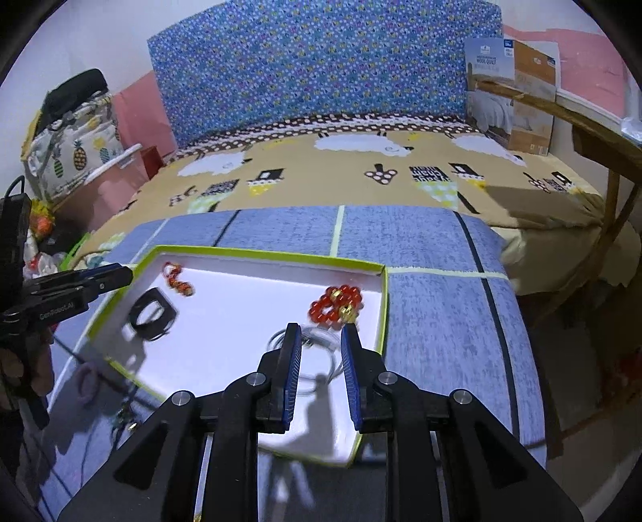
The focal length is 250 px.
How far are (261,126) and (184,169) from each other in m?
0.51

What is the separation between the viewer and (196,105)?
40.57 inches

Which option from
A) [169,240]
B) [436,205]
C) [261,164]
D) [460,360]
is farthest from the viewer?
[261,164]

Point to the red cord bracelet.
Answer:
(174,283)

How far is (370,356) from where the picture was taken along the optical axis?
0.305 feet

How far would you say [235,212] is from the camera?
0.35 metres

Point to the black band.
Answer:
(151,313)

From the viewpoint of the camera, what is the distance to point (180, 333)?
204 millimetres

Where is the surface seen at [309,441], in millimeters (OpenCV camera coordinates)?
(-6, 111, 132)

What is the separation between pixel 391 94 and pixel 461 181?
0.81 meters

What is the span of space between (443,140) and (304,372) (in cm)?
97.0

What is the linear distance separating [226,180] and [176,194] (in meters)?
0.17

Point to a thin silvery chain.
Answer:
(309, 345)

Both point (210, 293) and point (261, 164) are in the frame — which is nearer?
point (210, 293)

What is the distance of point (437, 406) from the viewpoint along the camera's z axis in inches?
2.56

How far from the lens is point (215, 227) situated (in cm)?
33.3

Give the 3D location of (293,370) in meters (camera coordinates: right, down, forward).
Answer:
(-0.010, 0.039, 0.089)

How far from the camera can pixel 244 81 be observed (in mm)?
957

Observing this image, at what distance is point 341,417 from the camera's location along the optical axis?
142 mm

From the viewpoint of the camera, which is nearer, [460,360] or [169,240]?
[460,360]
